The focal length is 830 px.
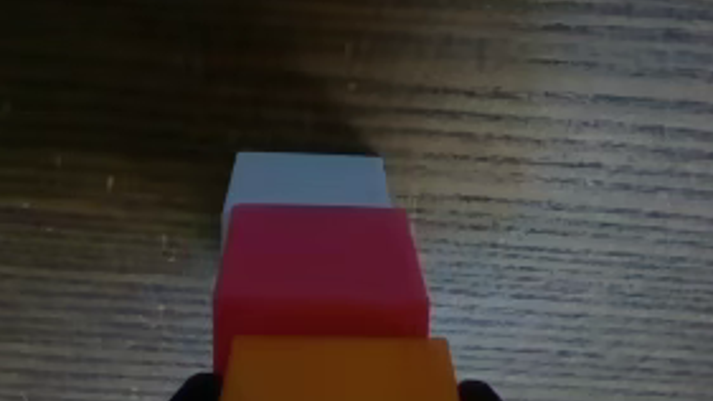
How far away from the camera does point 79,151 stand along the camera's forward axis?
0.143 metres

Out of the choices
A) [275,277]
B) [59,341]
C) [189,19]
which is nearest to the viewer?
[275,277]

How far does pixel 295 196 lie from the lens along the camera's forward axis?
13.2 cm

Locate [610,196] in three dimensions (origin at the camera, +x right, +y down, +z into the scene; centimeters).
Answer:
(4.6, -0.1, 15.2)

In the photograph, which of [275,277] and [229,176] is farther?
[229,176]

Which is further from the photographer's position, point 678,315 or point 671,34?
point 678,315

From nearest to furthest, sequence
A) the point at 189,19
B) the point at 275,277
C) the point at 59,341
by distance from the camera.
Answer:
the point at 275,277, the point at 189,19, the point at 59,341

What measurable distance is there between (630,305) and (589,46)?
52 mm

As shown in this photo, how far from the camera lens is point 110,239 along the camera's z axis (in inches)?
5.87

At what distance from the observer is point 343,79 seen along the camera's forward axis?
141 millimetres

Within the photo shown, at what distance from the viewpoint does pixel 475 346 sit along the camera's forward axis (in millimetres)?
163

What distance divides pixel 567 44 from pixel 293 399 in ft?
0.273

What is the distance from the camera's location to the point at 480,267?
0.512 ft

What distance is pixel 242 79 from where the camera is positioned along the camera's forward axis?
14.0 centimetres

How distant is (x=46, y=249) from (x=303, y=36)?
6.1cm

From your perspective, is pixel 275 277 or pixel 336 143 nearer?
pixel 275 277

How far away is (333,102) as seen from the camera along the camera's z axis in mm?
142

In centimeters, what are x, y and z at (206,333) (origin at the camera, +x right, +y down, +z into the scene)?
(-2.8, 2.5, 15.8)

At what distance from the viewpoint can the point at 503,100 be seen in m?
0.144

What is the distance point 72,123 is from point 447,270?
0.073m

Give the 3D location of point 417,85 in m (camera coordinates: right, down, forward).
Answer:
(0.010, -0.020, 0.142)

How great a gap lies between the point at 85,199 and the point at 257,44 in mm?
42

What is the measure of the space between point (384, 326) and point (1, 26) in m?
0.083
